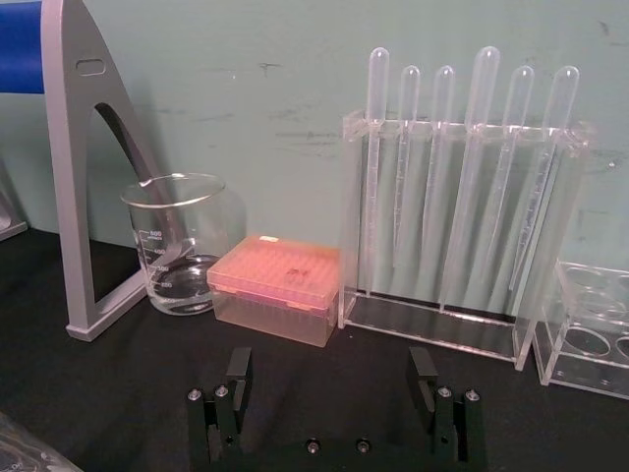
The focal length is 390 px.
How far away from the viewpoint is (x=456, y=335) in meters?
0.341

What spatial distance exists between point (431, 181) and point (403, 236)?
2.42 inches

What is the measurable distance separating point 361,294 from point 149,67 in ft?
1.027

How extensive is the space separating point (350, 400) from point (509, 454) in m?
0.107

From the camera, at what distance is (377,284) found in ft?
1.312

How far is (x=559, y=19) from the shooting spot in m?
0.261

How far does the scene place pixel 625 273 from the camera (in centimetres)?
31.4

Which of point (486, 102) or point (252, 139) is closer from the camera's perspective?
point (486, 102)

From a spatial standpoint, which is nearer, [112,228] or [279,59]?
[279,59]

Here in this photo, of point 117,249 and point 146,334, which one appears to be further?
point 117,249

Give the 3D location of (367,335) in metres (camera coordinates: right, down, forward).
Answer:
(0.049, 0.089, 0.346)

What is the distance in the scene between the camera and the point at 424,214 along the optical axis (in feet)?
1.146

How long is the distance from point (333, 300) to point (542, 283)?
0.160 meters

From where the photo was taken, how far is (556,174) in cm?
29.3

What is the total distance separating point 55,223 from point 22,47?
0.988 ft

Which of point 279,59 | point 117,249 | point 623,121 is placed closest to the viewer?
point 623,121

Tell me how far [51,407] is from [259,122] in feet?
0.947

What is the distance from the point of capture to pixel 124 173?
45.6 centimetres

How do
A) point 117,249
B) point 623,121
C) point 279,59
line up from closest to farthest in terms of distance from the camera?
point 623,121
point 279,59
point 117,249

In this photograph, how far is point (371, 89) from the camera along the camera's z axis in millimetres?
318

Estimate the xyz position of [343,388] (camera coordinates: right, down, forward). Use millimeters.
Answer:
(24, 116, 294)

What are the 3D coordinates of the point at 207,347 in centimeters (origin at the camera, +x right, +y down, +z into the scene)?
(-9.0, 9.7, 33.5)

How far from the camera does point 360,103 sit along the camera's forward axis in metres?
0.332
